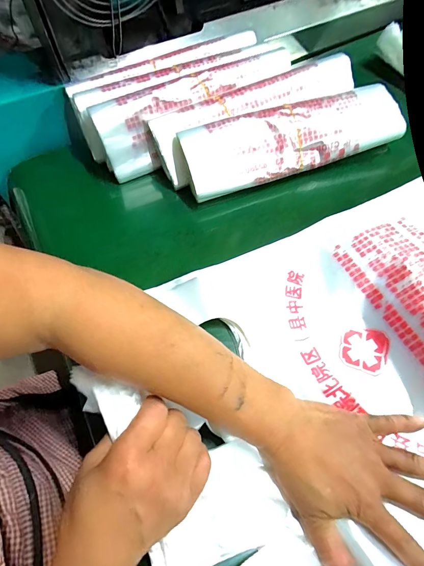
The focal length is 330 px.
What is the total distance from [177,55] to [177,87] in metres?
0.078

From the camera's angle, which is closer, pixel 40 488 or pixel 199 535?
pixel 199 535

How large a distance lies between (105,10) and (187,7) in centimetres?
17.6

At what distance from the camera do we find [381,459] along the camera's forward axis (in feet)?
0.869

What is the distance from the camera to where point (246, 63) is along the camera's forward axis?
18.65 inches

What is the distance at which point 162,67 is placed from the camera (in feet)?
1.569

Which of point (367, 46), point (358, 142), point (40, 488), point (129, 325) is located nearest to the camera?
point (129, 325)

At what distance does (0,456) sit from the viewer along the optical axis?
1.006ft

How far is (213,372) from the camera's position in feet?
0.792

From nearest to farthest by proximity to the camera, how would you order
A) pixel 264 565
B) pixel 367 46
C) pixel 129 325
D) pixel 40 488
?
pixel 129 325
pixel 264 565
pixel 40 488
pixel 367 46

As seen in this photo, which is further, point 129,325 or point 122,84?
point 122,84

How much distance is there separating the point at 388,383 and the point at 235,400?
0.537ft

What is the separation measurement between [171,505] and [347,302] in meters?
0.248

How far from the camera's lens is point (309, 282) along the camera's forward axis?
36.2cm

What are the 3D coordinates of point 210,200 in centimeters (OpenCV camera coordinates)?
(-0.2, -11.0, 43.9)

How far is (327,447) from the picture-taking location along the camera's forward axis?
0.260m

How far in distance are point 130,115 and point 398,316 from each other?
0.402 metres

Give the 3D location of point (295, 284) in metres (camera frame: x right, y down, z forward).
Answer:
(0.091, 0.002, 0.359)

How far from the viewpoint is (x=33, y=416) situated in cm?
40.9

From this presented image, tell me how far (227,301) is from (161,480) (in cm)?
18.0

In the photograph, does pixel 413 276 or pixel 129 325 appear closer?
pixel 129 325

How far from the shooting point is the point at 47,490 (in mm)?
312

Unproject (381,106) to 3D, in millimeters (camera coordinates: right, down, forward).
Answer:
(231, -239, 447)
